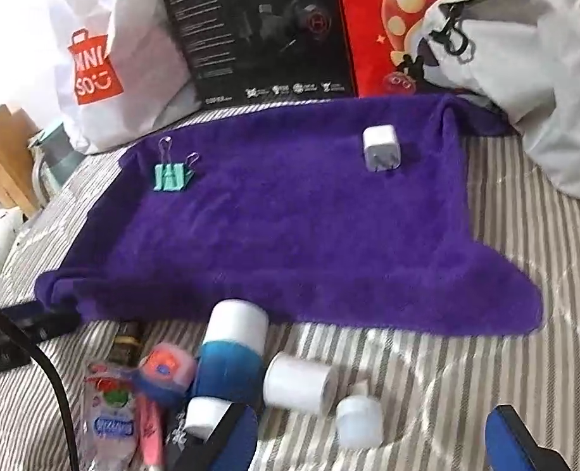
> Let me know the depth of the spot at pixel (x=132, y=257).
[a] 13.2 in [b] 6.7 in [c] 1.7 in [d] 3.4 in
[a] 13.2 in
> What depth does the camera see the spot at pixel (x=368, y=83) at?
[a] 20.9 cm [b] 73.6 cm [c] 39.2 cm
[c] 39.2 cm
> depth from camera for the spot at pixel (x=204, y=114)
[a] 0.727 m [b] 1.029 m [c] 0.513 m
[c] 0.513 m
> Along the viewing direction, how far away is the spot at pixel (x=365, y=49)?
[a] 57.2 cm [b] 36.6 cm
[b] 36.6 cm
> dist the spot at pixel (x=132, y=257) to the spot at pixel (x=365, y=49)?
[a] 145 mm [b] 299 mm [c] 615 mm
[b] 299 mm
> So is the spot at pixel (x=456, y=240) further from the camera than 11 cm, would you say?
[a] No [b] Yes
[b] Yes
